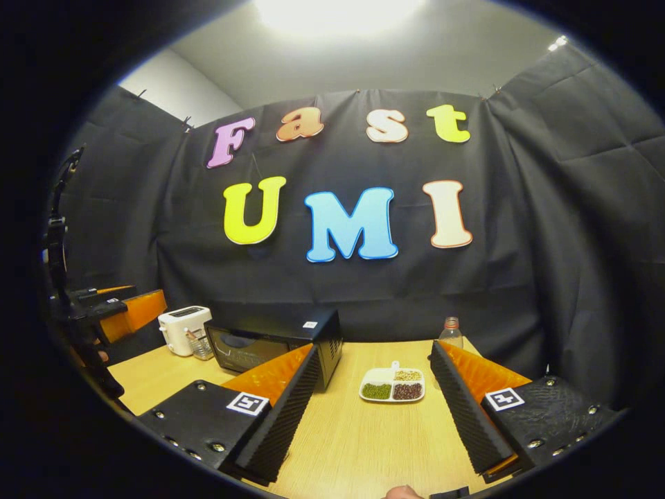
In the actual world, pixel (322, 321) is how far from pixel (440, 185)?
Around 67.4 centimetres.

In the actual world, pixel (304, 232) is how far from pixel (362, 272)?
Around 27.3 centimetres.

In the actual world, pixel (321, 215) is how far from pixel (402, 385)?
Around 67.9 centimetres.

